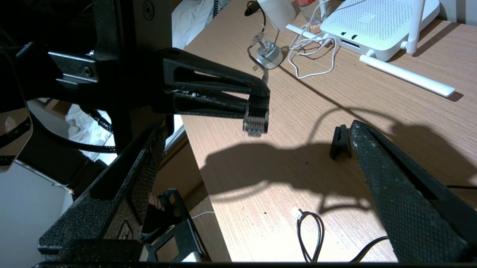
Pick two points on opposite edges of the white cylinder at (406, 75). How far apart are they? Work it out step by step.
Real size ≈ 16.3 cm
Edges: (359, 57), (451, 93)
Size in pixels = √((451 - 359)² + (93 - 57)²) = 99 px
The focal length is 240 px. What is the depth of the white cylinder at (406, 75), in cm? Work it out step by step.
Depth = focal length · real size / size in pixels = 240 · 16.3 / 99 = 39.5 cm
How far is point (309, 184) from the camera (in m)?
0.409
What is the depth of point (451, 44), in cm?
38.3
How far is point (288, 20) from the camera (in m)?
0.713
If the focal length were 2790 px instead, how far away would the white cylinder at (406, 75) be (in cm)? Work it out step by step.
Depth = focal length · real size / size in pixels = 2790 · 16.3 / 99 = 459.4 cm
